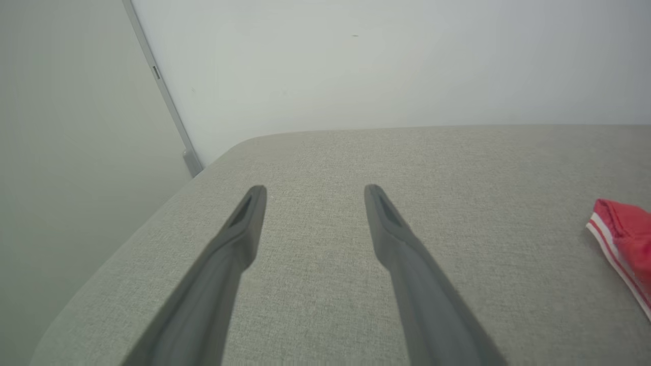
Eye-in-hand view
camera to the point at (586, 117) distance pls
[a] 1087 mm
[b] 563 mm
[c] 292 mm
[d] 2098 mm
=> b
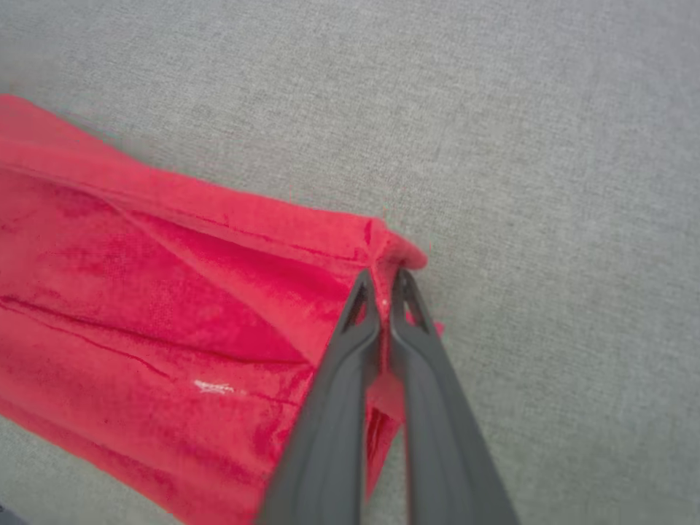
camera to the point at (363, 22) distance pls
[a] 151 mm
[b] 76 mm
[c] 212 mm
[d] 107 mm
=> c
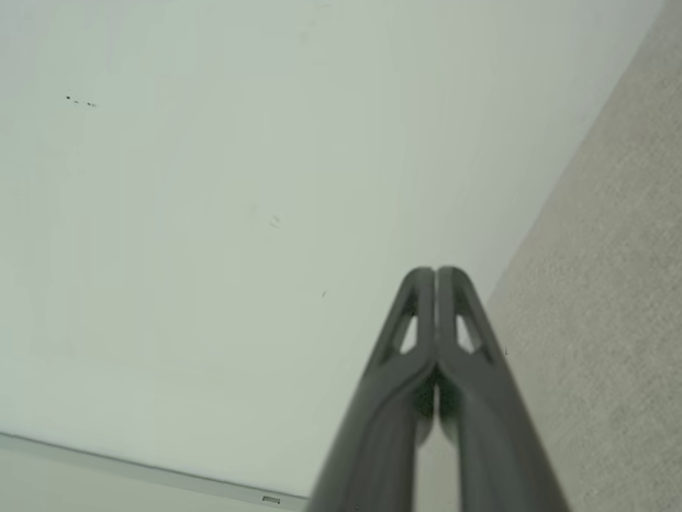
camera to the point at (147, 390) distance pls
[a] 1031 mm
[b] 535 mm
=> a
